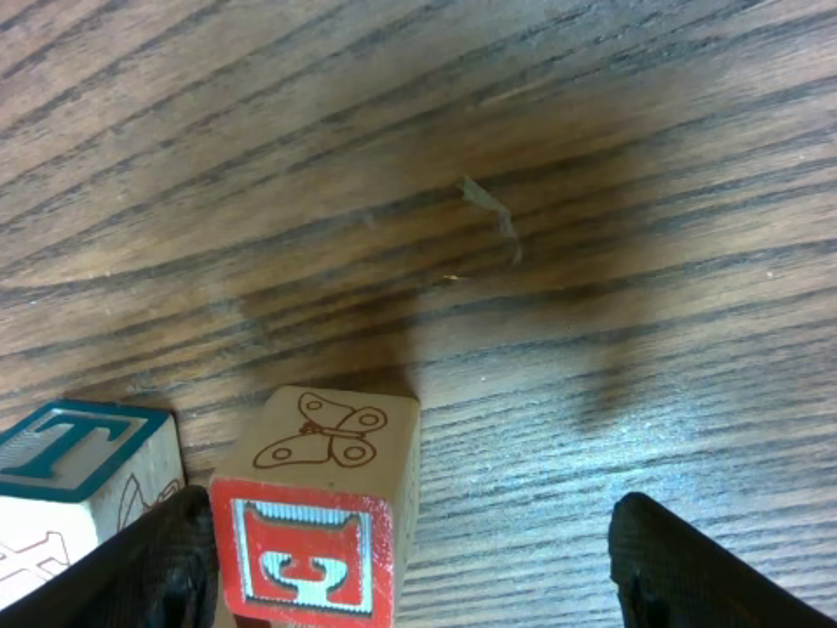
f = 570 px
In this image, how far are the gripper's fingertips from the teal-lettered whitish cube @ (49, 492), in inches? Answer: 2.6
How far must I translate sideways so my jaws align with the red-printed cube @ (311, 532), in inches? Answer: left 0.7
